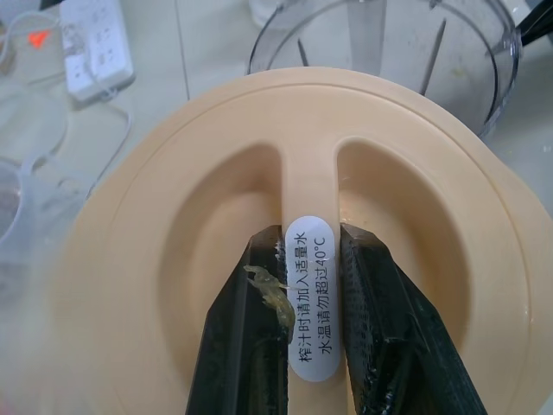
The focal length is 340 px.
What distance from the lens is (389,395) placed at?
0.063m

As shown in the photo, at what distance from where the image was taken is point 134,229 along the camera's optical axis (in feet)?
0.328

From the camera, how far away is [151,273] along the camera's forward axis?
98mm

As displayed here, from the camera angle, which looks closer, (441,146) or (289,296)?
(289,296)

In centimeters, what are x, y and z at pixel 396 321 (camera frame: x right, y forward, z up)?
(2.2, 6.3, -2.1)

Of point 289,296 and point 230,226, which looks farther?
point 230,226

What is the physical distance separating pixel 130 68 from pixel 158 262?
40.7 cm

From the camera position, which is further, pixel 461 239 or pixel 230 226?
pixel 230 226

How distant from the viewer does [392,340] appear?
0.060 m

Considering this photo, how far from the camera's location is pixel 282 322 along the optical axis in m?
0.066

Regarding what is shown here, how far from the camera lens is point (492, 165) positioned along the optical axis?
101 millimetres

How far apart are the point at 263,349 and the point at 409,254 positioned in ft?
0.228

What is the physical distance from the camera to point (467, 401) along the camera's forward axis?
5.2 cm

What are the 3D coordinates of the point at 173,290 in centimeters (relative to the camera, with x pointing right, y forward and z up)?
(-3.1, 10.4, -2.4)

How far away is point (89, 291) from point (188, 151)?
50 mm

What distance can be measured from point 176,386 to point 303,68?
103 millimetres

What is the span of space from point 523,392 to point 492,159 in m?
0.064

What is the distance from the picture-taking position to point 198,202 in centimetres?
10.8

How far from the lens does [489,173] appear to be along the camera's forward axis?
0.100 metres

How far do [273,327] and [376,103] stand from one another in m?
0.080

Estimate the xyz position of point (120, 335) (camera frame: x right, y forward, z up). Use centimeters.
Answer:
(-4.3, 9.3, -3.4)
